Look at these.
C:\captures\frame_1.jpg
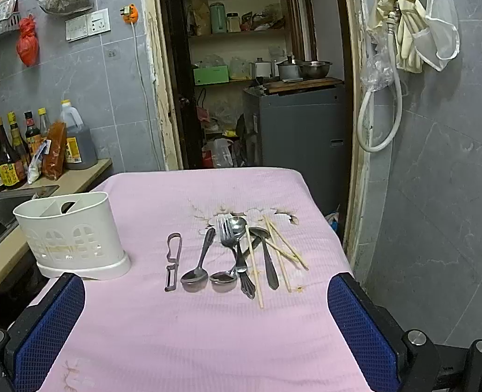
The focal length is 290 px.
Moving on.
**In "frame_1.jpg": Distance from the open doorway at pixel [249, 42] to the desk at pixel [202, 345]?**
222.8 cm

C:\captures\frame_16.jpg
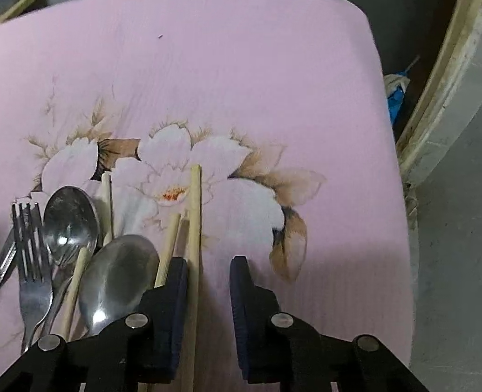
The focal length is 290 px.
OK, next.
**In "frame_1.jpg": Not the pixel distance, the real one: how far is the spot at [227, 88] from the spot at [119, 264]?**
195.0 cm

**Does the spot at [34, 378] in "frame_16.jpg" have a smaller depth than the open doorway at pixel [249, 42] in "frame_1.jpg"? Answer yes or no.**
yes

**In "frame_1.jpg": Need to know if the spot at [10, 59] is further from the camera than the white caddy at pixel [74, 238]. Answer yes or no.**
yes

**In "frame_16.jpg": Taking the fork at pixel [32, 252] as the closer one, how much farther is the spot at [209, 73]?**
5.4 cm

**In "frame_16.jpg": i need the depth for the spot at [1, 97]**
19.9 cm

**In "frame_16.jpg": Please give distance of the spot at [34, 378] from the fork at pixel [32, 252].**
10.5 cm

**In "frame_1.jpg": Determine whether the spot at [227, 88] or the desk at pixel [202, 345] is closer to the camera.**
the desk at pixel [202, 345]

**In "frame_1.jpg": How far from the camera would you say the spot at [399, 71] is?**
75.3 cm

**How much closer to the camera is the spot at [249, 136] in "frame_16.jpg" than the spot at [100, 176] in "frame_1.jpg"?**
83.2 cm

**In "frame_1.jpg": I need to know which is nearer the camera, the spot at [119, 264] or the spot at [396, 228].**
the spot at [119, 264]

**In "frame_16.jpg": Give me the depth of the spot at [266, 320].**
8.0 cm

